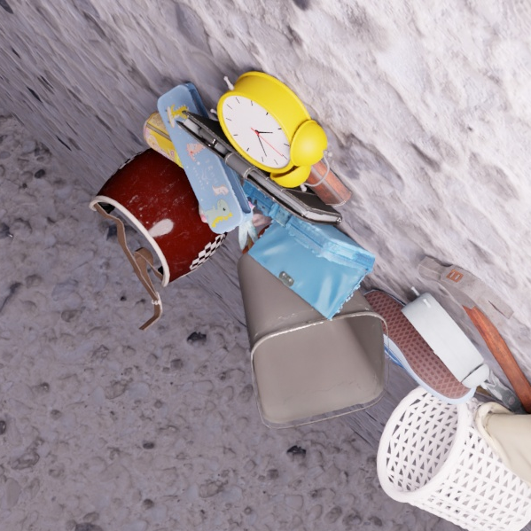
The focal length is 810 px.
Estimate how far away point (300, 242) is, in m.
1.071
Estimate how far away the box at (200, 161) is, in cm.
113.0
